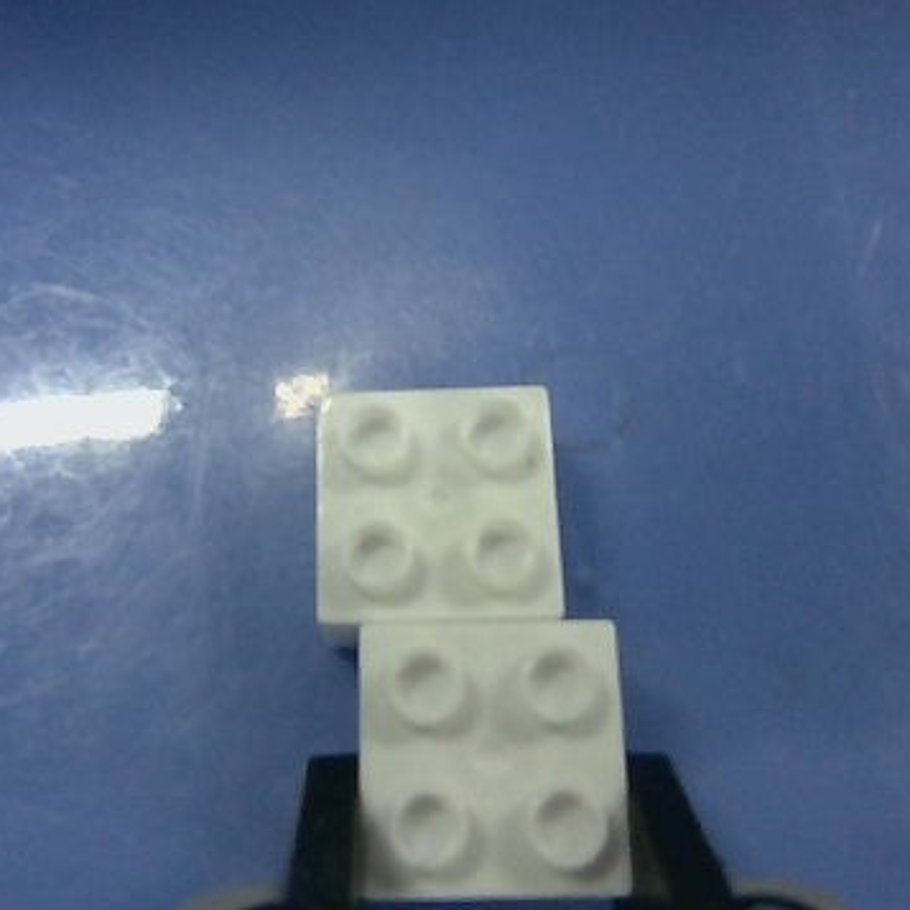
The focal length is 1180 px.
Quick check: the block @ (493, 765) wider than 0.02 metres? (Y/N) Y
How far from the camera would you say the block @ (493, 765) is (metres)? 0.143 metres
